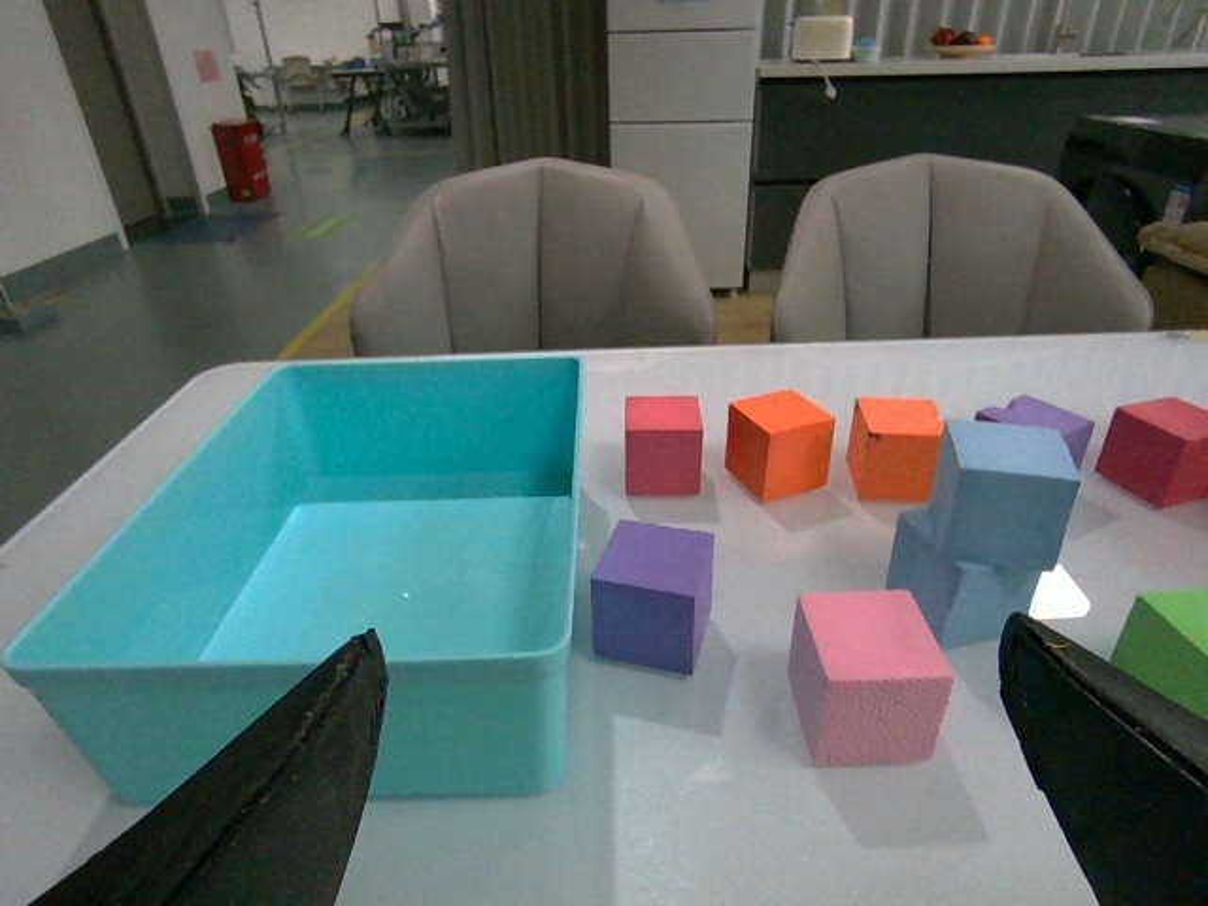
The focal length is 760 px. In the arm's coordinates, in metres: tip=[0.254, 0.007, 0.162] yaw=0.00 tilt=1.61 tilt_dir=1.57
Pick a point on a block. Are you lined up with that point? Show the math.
Block: pixel (871, 674)
Where the gripper would land if lowered vertically: below the picture
Gap right in the picture ≈ 0.117 m
Gap up in the picture ≈ 0.179 m
Picture right, in the arm's axes = (cos(yaw), sin(yaw)) = (cos(0.00), sin(0.00)) = (1.000, 0.000)
Picture up, in the arm's axes = (-sin(yaw), cos(yaw)) = (0.000, 1.000)
Move = gap right × picture right + gap up × picture up = 0.117 × (1.000, 0.000) + 0.179 × (0.000, 1.000) = (0.117, 0.179) m
Goal = tip + move = (0.254, 0.007) + (0.117, 0.179) = (0.371, 0.186) m
Length of the move = √(0.117² + 0.179²) = 0.214 m
Lined up (within 0.02 m)? 0.214 ≥ 0.02, so no
